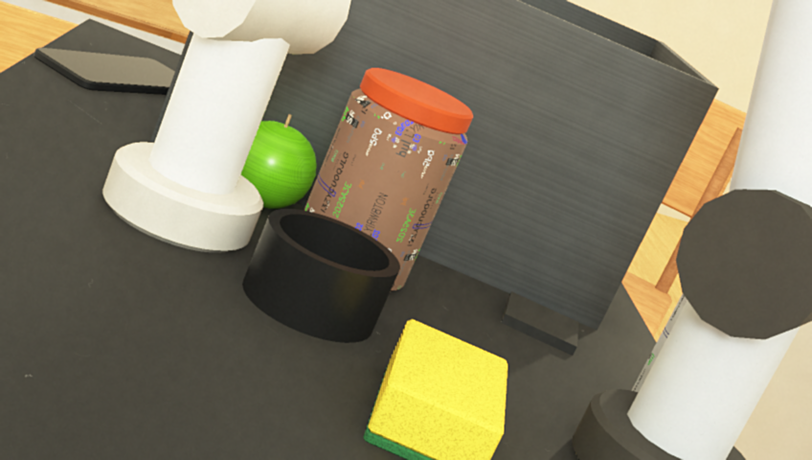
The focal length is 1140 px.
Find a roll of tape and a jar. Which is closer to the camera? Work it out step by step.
Roll of tape: pixel (319, 282), depth ≈ 69.6 cm
Jar: pixel (392, 162), depth ≈ 77.5 cm
Depths: 69.6 < 77.5
Closer: roll of tape
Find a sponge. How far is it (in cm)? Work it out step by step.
Position in the image: (439, 399)
Edges: (383, 378), (503, 430)
Size in pixels = √((503 − 383)² + (430 − 378)²) = 131 px
Real size ≈ 6.9 cm
Distance = focal length × real size ÷ size in pixels = 1140 × 6.9 ÷ 131 = 60.0 cm
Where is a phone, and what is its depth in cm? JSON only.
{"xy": [108, 71], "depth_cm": 104.3}
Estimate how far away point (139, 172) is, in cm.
74.8
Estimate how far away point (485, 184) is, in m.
0.922
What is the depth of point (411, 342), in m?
0.661
